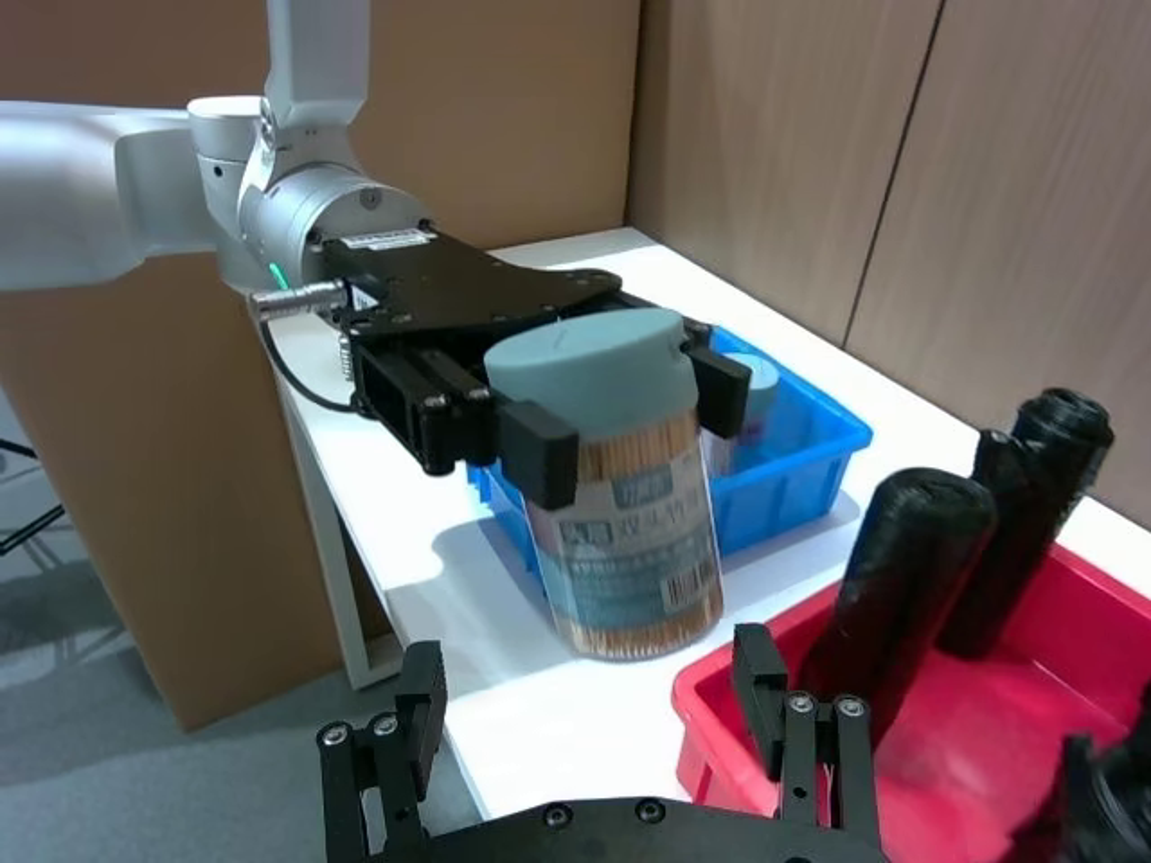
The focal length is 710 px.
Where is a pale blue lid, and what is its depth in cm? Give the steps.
Location: (614, 373)
Opposite edges: (508, 396), (686, 356)
Apparent size = √((686 - 508)² + (396 - 356)²) = 182 px
Physical size ≈ 4.2 cm
Distance = focal length × physical size / apparent size = 710 × 4.2 / 182 = 16.4 cm
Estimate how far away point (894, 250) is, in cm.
62.6
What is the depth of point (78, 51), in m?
0.578
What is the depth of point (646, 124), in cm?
87.0
